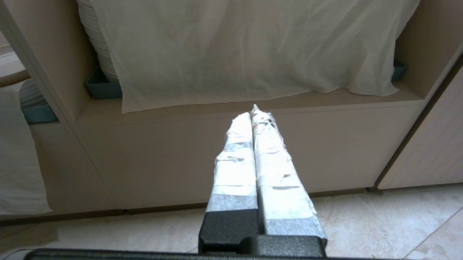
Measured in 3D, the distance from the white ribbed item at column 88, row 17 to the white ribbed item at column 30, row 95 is 209 mm.
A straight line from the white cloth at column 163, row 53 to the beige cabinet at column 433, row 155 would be 826 mm long.
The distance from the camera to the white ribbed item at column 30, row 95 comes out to 493 mm.
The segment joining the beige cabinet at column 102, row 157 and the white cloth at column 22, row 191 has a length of 205 mm.
